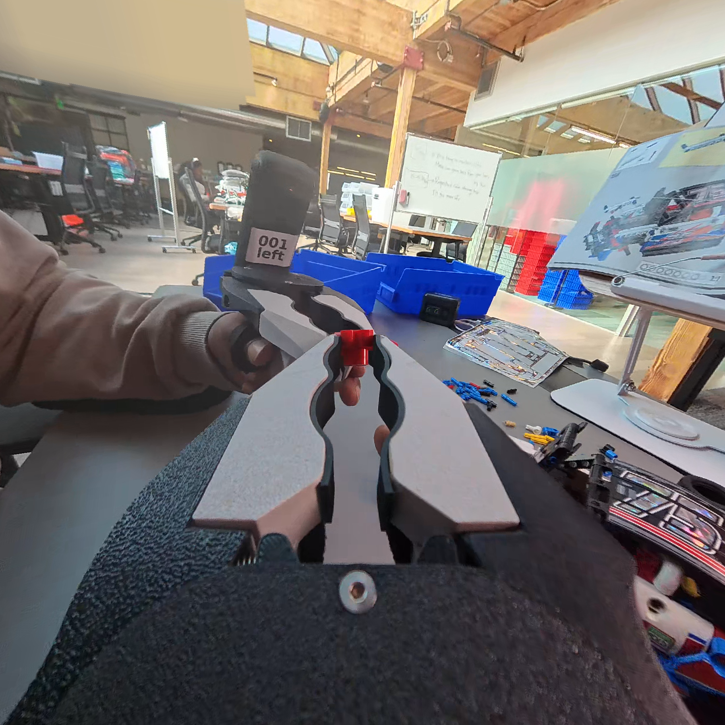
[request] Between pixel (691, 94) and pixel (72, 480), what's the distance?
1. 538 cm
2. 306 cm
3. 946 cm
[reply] 1
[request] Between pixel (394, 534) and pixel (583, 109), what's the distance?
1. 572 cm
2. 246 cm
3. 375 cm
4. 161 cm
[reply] 1
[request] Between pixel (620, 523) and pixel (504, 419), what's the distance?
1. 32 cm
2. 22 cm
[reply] 2
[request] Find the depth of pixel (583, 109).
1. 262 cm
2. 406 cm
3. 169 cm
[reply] 2
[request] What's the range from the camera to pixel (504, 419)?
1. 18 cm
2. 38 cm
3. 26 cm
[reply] 2
